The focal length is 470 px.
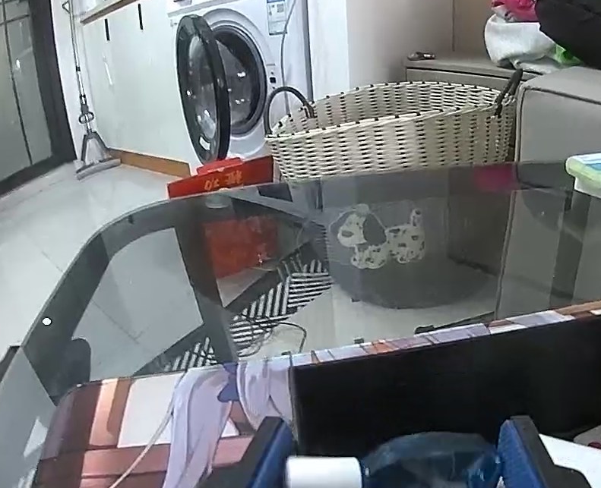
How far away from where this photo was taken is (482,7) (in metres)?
1.274

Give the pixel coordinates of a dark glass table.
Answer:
(158, 272)

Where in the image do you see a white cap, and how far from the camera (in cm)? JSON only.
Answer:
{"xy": [324, 483], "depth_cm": 9.7}

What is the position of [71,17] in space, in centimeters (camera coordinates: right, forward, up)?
(-133.7, 216.9, 128.2)

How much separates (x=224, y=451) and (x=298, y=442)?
0.322 ft

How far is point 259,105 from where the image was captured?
1.297 metres

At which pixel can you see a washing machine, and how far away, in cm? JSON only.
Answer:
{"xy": [242, 52], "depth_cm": 125.7}

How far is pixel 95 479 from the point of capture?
0.202 m

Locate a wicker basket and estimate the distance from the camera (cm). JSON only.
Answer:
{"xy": [393, 127], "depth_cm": 80.7}

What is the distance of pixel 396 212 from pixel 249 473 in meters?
0.364

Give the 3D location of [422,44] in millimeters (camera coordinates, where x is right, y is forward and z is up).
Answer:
(335, 1276, 607)

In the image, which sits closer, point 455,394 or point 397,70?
point 455,394

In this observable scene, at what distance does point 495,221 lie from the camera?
0.393 meters

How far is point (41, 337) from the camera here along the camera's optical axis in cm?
32.9

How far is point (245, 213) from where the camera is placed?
18.75 inches

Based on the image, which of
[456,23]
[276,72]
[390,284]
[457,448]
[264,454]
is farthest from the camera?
[456,23]

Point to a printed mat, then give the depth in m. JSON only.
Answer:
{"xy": [135, 431], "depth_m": 0.228}

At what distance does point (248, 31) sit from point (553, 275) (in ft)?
3.798

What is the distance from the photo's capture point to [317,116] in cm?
108.4

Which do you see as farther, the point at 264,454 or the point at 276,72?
the point at 276,72

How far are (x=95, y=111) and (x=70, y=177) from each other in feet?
1.294

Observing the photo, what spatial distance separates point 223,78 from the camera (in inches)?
44.86

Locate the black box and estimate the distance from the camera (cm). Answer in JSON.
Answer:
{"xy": [477, 363], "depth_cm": 15.5}
